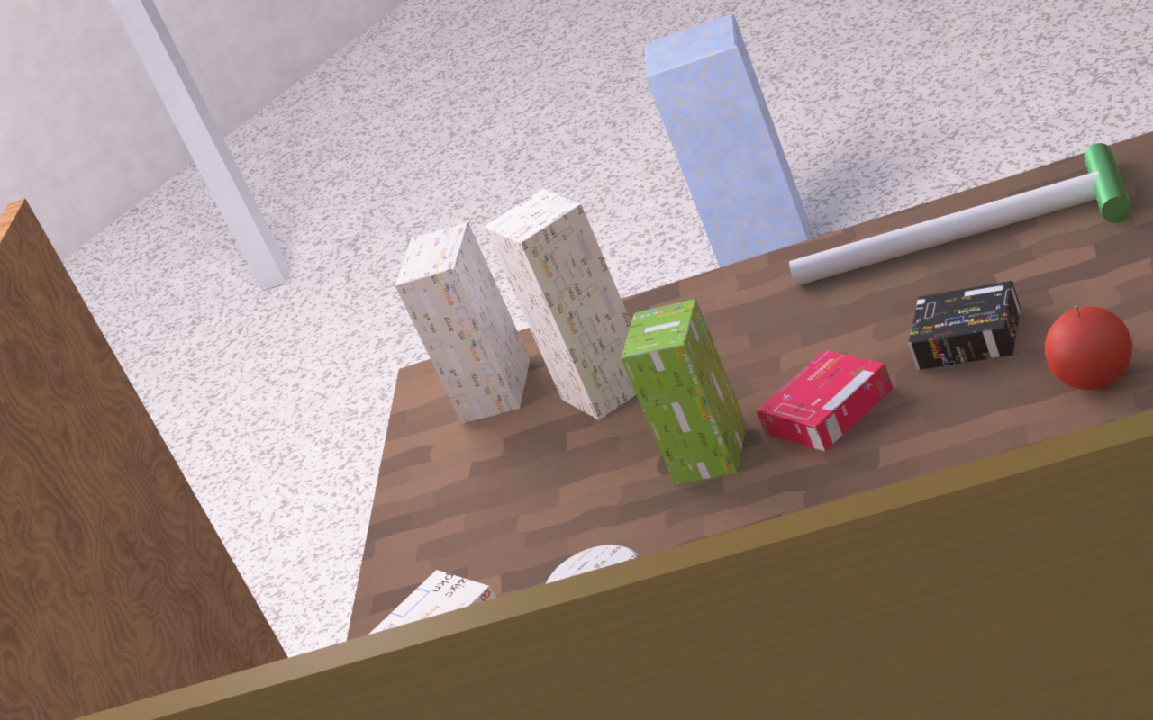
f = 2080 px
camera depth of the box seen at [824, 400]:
1.77m
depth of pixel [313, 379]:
4.32m
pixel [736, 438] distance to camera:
1.80m
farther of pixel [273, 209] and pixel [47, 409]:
pixel [273, 209]
